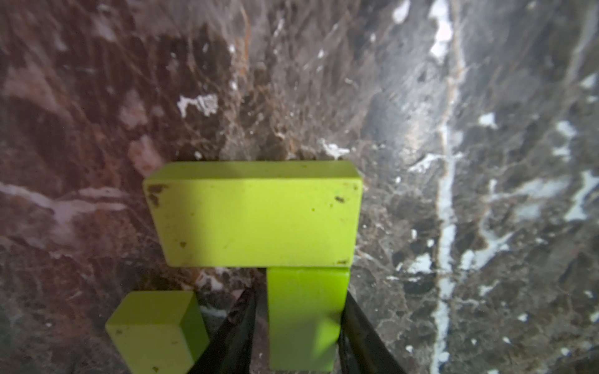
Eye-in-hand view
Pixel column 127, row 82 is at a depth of 6.1 cm.
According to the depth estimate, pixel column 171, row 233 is 6.3 cm from the camera.
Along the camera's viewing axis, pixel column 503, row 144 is 6.7 cm out.
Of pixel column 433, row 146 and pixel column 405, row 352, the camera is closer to pixel column 433, row 146.
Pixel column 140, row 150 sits 6.9 cm from the camera.
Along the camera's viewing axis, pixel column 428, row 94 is 6.1 cm out.
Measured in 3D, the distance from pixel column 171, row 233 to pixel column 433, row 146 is 8.6 cm.
